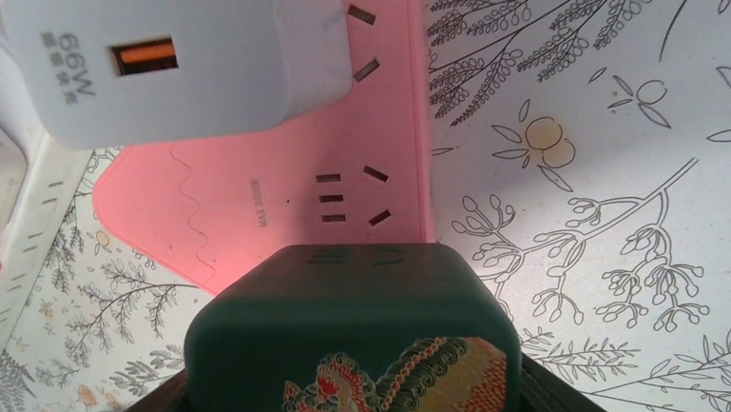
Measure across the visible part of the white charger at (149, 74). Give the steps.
True size ≈ 6.4 cm
Opposite edges: (23, 74), (352, 74)
Size in pixels = 352 − 23 = 329 px
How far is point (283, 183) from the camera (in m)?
0.116
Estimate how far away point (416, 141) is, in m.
0.107
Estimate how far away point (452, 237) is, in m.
0.151
